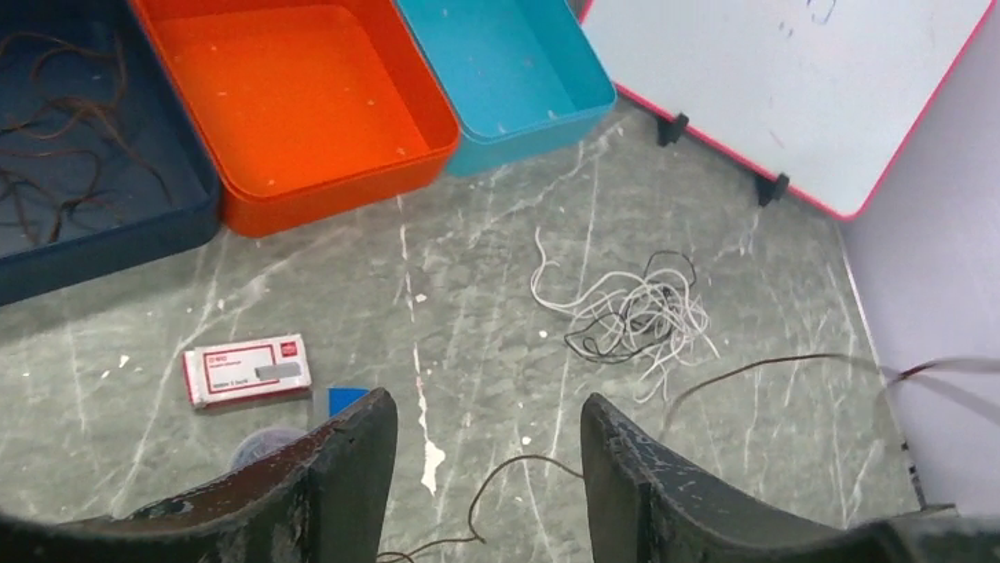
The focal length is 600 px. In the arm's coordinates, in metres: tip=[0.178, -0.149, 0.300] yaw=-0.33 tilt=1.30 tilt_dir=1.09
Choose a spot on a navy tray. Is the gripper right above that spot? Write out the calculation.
Navy tray: pixel (134, 230)
Where the gripper would land: (286, 498)
Offset right in the picture ≈ -0.114 m
Offset up in the picture ≈ 0.139 m
Picture right, in the arm's axes = (cos(yaw), sin(yaw)) = (cos(-0.33), sin(-0.33)) = (0.946, -0.324)
Picture up, in the arm's axes = (-sin(yaw), cos(yaw)) = (0.324, 0.946)
Move = offset right × picture right + offset up × picture up = -0.114 × (0.946, -0.324) + 0.139 × (0.324, 0.946) = (-0.063, 0.168) m
Goal = tip + move = (0.178, -0.149) + (-0.063, 0.168) = (0.115, 0.019) m
Distance to move = √((-0.063)² + 0.168²) = 0.179 m
Lined up (within 0.02 m)? 0.179 ≥ 0.02, so no
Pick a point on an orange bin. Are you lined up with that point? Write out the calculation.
Orange bin: pixel (321, 110)
Where the gripper would land: (286, 498)
Offset right in the picture ≈ -0.018 m, ignoring height (the point only appears right of the landing spot because of the viewpoint)
Offset up in the picture ≈ 0.302 m
Picture right, in the arm's axes = (cos(yaw), sin(yaw)) = (cos(-0.33), sin(-0.33)) = (0.946, -0.324)
Picture up, in the arm's axes = (-sin(yaw), cos(yaw)) = (0.324, 0.946)
Move = offset right × picture right + offset up × picture up = -0.018 × (0.946, -0.324) + 0.302 × (0.324, 0.946) = (0.081, 0.292) m
Goal = tip + move = (0.178, -0.149) + (0.081, 0.292) = (0.259, 0.143) m
Distance to move = √(0.081² + 0.292²) = 0.303 m
Lined up (within 0.02 m)? 0.303 ≥ 0.02, so no
